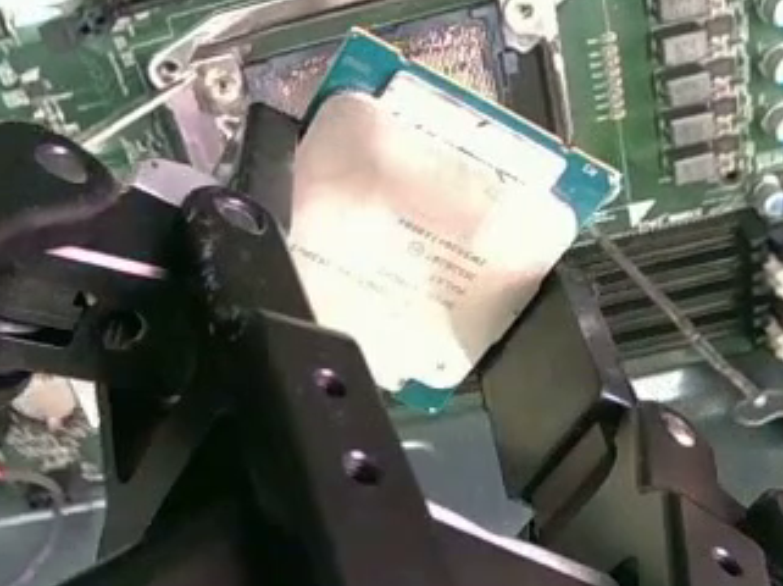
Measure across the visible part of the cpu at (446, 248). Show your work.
Actual size ~ 4.2 cm
Endpoints: (296, 162), (531, 297)
Size in pixels = sqrt((531 - 296)**2 + (297 - 162)**2) = 271 px
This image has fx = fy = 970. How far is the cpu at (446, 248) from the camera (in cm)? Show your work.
Distance from the camera = focal length * actual size / size in pixels = 970 * 4.2 / 271 = 15.0 cm
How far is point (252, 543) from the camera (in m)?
0.078
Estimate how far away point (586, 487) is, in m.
0.123
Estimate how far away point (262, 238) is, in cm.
11.3
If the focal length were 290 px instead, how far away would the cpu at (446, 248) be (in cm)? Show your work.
Distance from the camera = focal length * actual size / size in pixels = 290 * 4.2 / 271 = 4.5 cm
